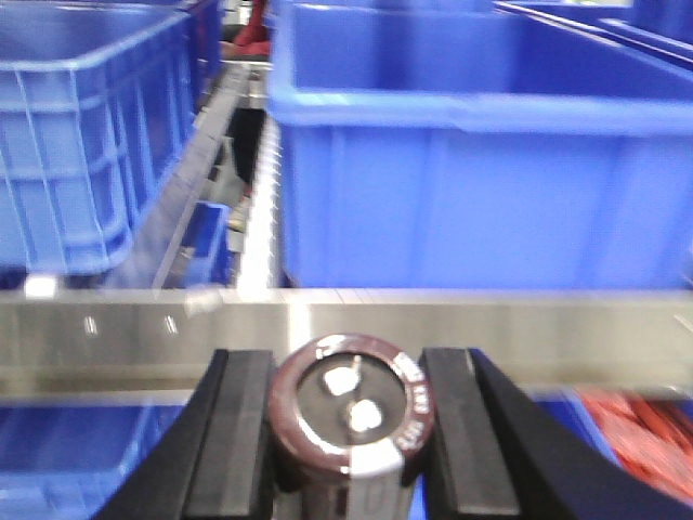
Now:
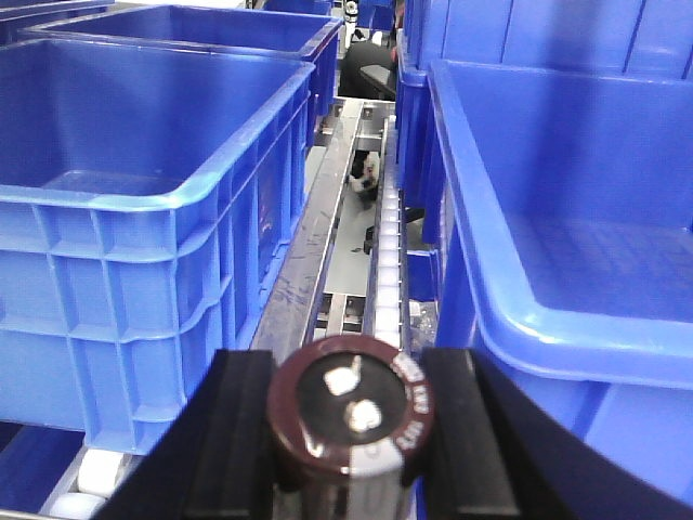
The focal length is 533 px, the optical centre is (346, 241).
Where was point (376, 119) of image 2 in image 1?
[264, 81]
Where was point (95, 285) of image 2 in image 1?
[23, 134]
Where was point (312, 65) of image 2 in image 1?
[187, 14]
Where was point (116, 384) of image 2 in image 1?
[45, 217]
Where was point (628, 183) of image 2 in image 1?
hidden
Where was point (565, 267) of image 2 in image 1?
hidden
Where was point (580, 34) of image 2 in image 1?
out of view
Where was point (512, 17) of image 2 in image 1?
out of view
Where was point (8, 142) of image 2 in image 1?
out of view
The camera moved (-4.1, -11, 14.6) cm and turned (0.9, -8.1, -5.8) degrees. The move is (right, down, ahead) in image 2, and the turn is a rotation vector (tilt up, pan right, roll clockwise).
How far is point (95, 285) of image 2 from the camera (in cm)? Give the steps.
In image 1: (23, 134)
Lens distortion: small
Without the rotation = (23, 134) rotated by (-0.9, 8.1, 5.8) degrees = (130, 124)
Shift in y = 124 − 285 = -161 px
Pixels from centre = 124 − 241 = -117 px
Depth = (focal length × move down − pixels from centre × move ahead) ÷ shift = (533 × (-11) − (-117) × 14.6) ÷ (-161) = (-5863 − (-1708.2)) ÷ (-161) = -4154.8 ÷ (-161) = 25.8 cm
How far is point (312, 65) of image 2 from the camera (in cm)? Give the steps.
In image 1: (187, 14)
Lens distortion: small
Without the rotation = (187, 14) rotated by (-0.9, 8.1, 5.8) degrees = (289, 19)
Shift in y = 19 − 65 = -46 px
Pixels from centre = 19 − 241 = -222 px
Depth = (focal length × move down − pixels from centre × move ahead) ÷ shift = (533 × (-11) − (-222) × 14.6) ÷ (-46) = (-5863 − (-3241.2)) ÷ (-46) = -2621.8 ÷ (-46) = 57.0 cm
